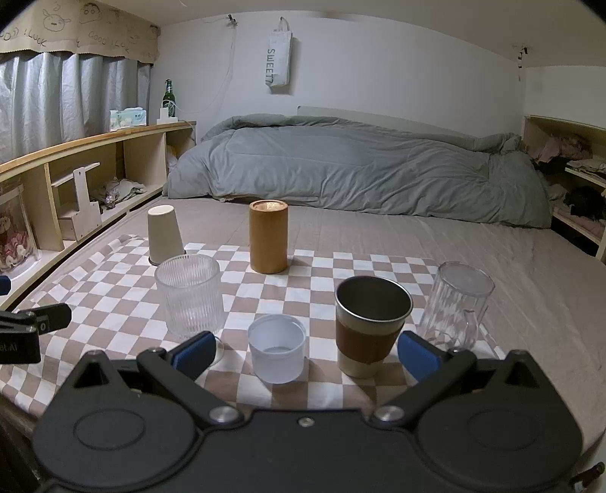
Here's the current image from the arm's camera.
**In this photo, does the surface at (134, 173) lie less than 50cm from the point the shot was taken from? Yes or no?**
No.

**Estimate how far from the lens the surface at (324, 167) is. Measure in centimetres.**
Approx. 111.1cm.

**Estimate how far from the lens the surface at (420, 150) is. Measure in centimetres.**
Approx. 121.5cm.

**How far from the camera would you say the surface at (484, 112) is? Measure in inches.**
Approx. 49.1in.

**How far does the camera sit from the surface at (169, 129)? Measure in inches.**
Approx. 43.3in.

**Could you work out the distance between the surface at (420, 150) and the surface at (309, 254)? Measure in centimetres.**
Approx. 97.7cm.

